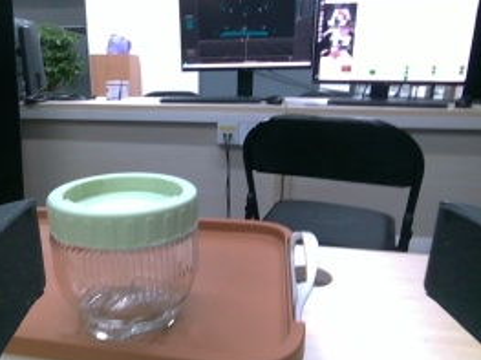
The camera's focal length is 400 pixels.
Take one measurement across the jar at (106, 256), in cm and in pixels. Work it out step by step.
True span ≈ 6.8 cm
Edges: (57, 259), (195, 251)
Span in pixels = sqrt((195 - 57)^2 + (259 - 251)^2) = 138 px
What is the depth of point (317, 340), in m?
0.34
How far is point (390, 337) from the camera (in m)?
0.34
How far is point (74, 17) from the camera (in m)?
4.92
